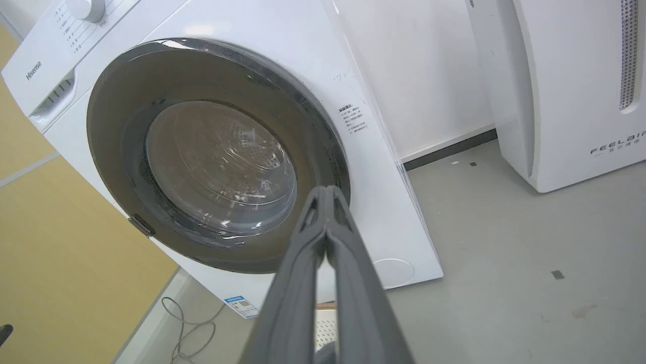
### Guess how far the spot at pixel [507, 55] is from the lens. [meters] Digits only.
0.493

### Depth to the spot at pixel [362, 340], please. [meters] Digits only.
0.053

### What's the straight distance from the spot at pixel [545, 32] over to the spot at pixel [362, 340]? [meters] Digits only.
0.607

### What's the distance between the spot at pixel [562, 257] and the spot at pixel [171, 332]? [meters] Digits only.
1.272

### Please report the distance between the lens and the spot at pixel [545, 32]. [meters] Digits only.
0.417

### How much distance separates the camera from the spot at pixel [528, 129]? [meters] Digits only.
0.567

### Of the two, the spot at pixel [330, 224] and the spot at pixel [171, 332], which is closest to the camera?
spot at pixel [330, 224]

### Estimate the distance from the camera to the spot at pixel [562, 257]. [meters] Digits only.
0.503

